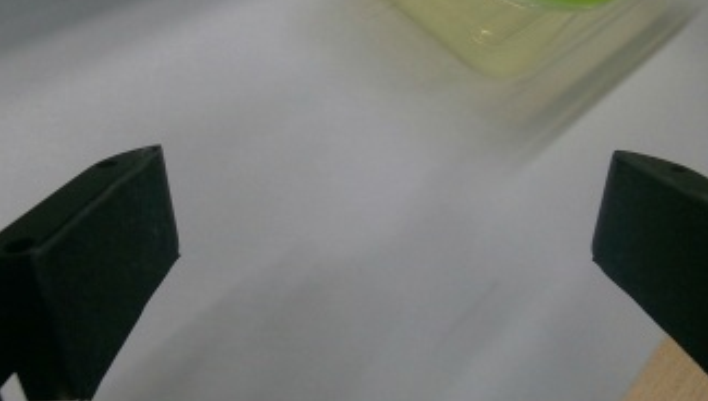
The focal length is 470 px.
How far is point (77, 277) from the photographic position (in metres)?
0.066

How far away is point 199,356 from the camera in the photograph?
0.405 feet

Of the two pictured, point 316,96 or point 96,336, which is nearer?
point 96,336

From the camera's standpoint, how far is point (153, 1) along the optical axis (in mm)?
184

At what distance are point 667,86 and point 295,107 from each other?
6.34 inches

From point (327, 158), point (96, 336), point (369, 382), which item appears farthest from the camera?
point (327, 158)

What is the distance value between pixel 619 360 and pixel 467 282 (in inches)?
1.90

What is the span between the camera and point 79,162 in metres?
0.145

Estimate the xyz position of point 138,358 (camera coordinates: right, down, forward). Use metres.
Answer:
(-0.055, 0.040, 0.121)

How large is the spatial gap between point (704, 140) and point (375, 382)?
0.166m

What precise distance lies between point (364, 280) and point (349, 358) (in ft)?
0.074

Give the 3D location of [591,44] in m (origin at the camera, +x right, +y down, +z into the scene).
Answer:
(0.106, -0.070, 0.208)

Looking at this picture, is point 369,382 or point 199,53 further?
point 199,53

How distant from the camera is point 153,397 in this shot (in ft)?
0.384

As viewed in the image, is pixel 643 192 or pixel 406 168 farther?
pixel 406 168

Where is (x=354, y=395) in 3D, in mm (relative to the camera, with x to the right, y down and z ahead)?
(0, 50, 124)

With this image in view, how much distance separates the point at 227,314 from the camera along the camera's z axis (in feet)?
0.425

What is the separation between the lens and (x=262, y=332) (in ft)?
0.421

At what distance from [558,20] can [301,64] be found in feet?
0.404

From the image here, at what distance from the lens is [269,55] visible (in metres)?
0.178

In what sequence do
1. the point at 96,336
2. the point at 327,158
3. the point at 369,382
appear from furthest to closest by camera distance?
the point at 327,158 → the point at 369,382 → the point at 96,336

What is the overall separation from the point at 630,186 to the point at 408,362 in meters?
0.073

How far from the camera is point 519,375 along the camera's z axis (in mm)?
132
